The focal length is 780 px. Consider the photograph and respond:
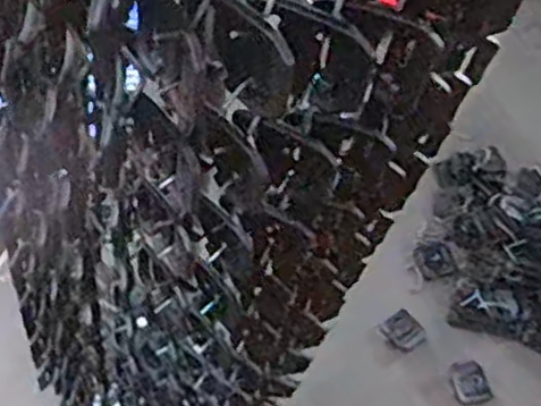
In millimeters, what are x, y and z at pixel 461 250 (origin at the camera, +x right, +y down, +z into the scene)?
(220, 52, 945)

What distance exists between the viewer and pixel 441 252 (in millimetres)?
942

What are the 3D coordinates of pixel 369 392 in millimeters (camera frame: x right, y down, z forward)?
(99, 194, 840)

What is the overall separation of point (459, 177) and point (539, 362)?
0.777 ft

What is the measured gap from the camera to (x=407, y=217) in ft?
3.170

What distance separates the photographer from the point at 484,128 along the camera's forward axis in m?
1.090

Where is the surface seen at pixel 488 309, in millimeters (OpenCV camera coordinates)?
(238, 114, 904)

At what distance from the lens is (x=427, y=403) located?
0.853 metres

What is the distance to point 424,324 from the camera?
89.4cm

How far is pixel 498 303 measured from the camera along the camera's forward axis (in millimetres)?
908

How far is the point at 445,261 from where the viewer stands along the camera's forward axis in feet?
3.074

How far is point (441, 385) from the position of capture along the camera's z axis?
865 millimetres

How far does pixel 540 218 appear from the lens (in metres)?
0.971
